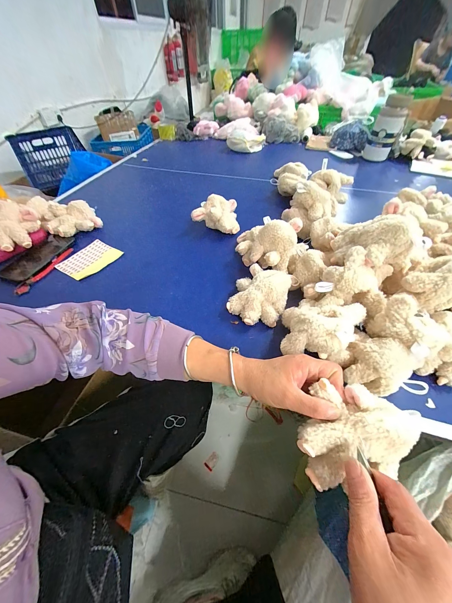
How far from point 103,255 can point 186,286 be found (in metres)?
0.23

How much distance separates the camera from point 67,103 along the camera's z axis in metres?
1.54

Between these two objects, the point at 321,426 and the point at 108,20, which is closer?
the point at 321,426

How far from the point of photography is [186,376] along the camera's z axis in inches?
12.48

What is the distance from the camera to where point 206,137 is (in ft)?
3.68

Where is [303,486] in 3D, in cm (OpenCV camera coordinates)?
(22.9, 54.6, 65.5)

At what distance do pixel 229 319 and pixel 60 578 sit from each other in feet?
1.23

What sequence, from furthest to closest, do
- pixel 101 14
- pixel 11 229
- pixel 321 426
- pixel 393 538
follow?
pixel 101 14 > pixel 11 229 > pixel 321 426 > pixel 393 538

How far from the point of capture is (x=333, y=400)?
0.811 ft

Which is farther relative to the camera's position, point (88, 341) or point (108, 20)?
point (108, 20)

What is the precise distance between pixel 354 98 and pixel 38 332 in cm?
160.1

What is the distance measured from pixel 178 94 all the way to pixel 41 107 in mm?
1298

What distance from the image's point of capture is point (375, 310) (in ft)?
1.10

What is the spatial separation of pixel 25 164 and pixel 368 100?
180.2 cm

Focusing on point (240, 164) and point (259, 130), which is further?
point (259, 130)

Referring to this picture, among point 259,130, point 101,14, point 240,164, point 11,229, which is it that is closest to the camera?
point 11,229

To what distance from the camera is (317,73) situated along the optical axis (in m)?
1.21

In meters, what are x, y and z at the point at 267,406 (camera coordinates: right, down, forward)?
(0.150, 0.383, 0.806)

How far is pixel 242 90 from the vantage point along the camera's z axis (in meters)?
1.25

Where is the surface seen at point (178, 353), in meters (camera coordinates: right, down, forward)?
(-0.066, 0.072, 0.304)

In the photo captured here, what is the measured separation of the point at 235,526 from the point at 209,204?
87.7 centimetres

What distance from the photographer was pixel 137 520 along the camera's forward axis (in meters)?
0.56

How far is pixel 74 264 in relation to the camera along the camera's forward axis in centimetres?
50.9
